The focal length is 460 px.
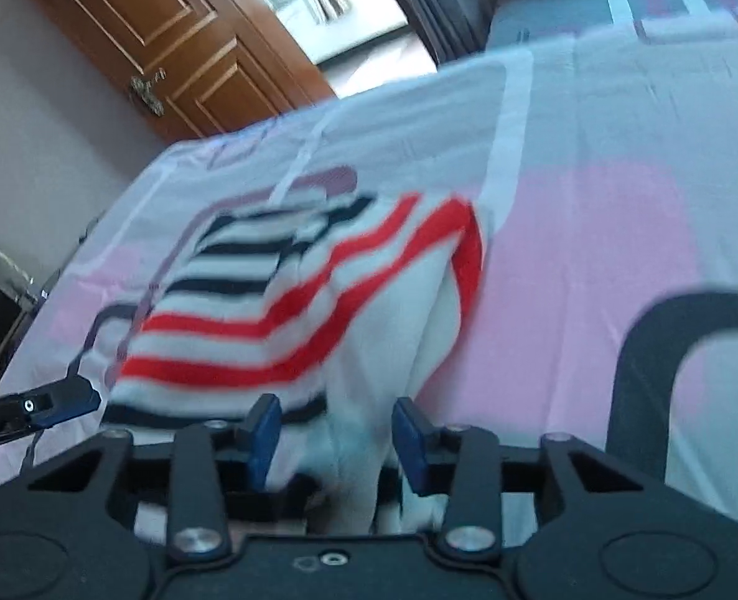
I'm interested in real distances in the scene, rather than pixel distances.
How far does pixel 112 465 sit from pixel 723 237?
10.24 inches

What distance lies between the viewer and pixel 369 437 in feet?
0.57

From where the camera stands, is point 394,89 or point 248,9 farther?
point 248,9

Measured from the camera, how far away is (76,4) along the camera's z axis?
1297 millimetres

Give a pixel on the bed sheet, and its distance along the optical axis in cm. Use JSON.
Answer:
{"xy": [597, 249], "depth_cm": 22.3}

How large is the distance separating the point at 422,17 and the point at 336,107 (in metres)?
1.36

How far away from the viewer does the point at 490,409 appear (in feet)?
0.66

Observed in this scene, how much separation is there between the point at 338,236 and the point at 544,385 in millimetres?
143

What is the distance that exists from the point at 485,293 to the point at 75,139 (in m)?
1.84

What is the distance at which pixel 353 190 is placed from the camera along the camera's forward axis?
0.37 meters

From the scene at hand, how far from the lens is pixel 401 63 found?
8.359 feet

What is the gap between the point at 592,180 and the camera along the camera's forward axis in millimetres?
252

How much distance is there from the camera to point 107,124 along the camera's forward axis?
1.58m

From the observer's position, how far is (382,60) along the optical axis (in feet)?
9.10

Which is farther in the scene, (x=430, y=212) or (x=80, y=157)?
(x=80, y=157)

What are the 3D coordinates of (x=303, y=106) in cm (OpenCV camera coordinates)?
(-31.8, -96.9, 215.8)

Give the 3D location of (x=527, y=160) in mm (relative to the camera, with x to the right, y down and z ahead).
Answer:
(107, -93, 289)

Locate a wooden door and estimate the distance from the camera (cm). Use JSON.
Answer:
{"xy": [149, 19], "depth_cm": 154.5}

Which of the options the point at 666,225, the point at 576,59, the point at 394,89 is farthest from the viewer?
the point at 394,89
